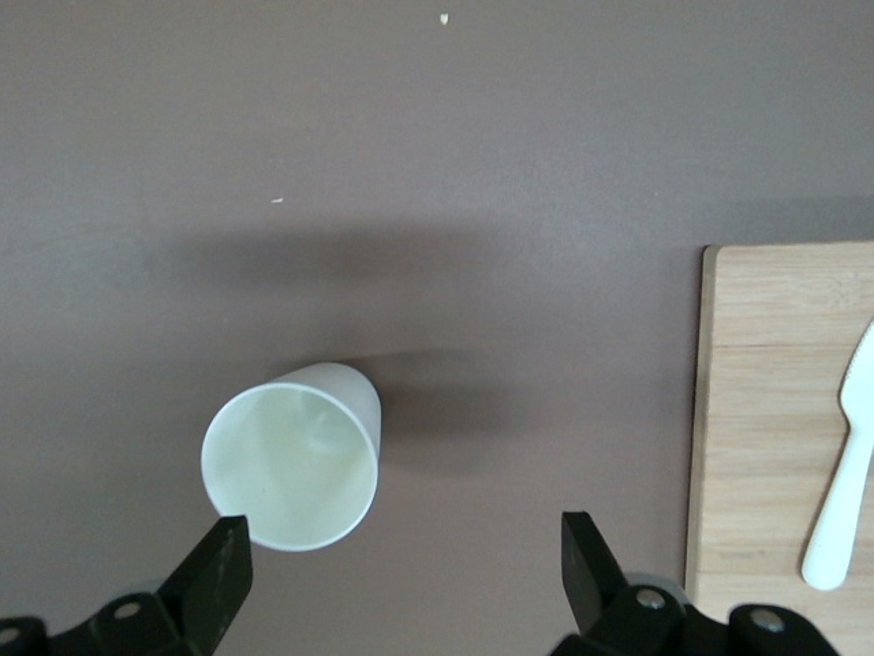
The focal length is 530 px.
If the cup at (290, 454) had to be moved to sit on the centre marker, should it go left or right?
right
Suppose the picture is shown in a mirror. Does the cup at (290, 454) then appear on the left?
no
